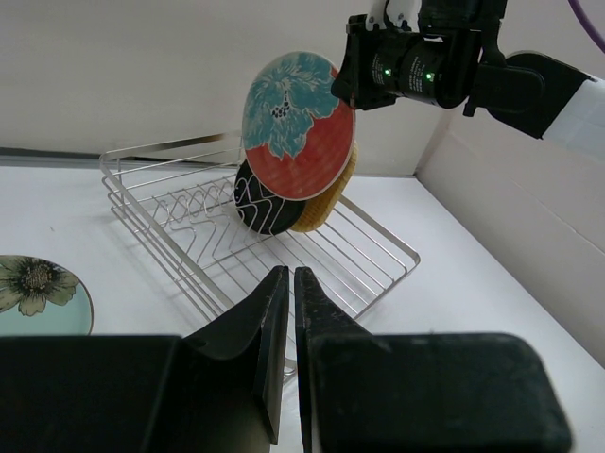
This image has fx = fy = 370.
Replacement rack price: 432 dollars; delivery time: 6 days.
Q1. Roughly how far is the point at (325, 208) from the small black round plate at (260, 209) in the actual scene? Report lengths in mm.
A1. About 113 millimeters

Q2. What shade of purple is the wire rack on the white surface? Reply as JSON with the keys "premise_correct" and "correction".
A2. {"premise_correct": false, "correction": "The wire rack is not purple; it is silver or light grey metal."}

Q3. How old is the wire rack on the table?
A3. I can't tell the rack's age from a photo.

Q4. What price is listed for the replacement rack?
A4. The listed price for the replacement rack is 432 dollars.

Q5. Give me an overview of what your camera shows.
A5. A metal wire rack stands on a white surface, with a black item and a yellow item in it and a red and teal floral plate held above by another robot arm's gripper. Another plate with a flower design lies at the left edge. Dark gripper fingers fill the bottom of the view.

